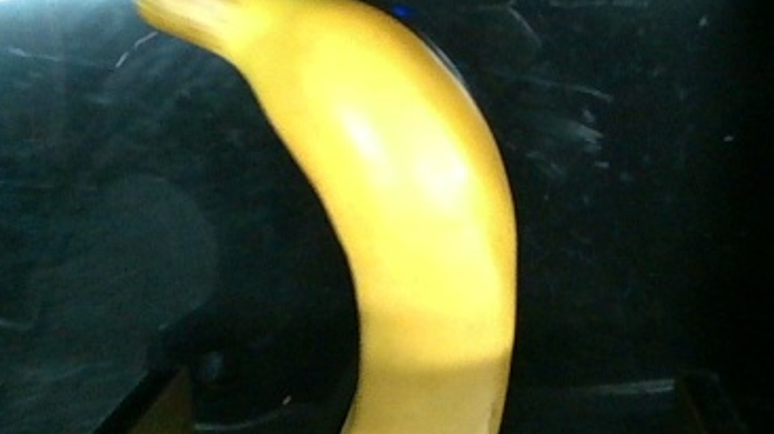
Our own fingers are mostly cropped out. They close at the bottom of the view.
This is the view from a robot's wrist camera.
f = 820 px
The side of the gripper that the banana at pixel (372, 114) is on is the left.
Aiming the end effector at the banana at pixel (372, 114) requires, in the camera image, a move up.
